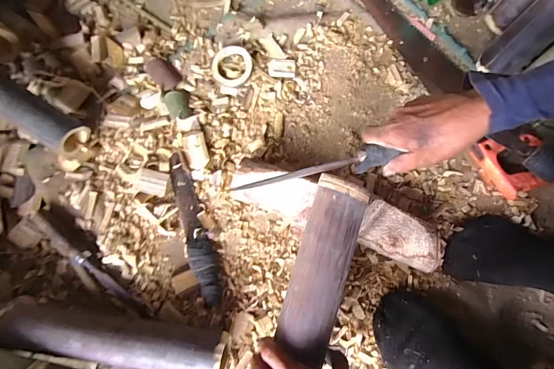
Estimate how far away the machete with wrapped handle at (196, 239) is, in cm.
50.6
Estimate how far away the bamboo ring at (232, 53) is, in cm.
56.4
